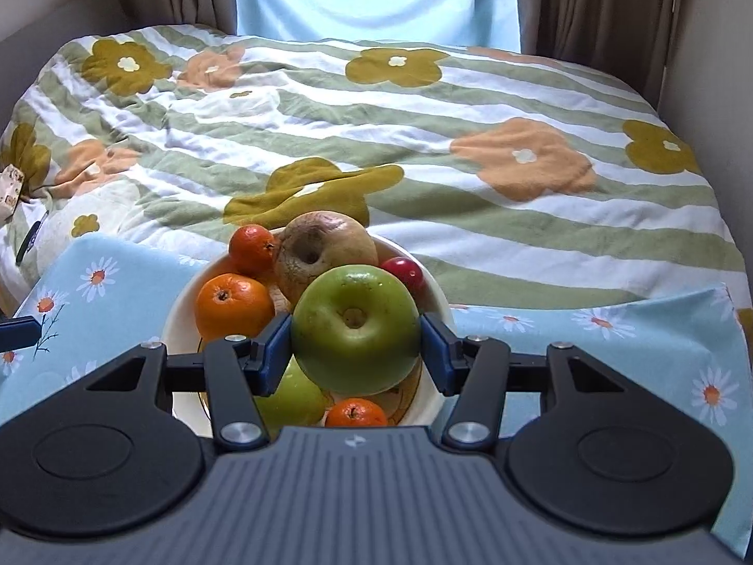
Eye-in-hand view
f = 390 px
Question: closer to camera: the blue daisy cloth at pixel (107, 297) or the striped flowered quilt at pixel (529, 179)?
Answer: the blue daisy cloth

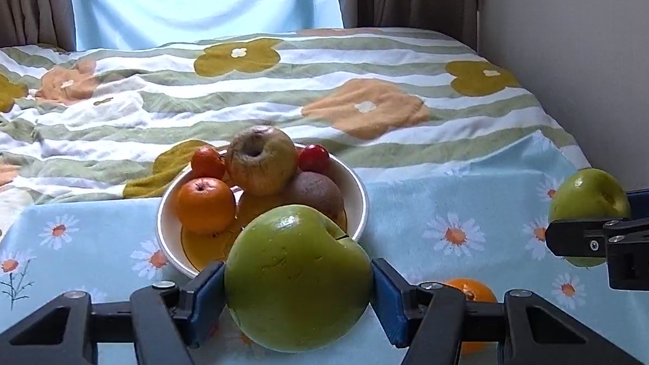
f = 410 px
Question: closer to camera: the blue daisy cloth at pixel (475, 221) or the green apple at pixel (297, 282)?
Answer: the green apple

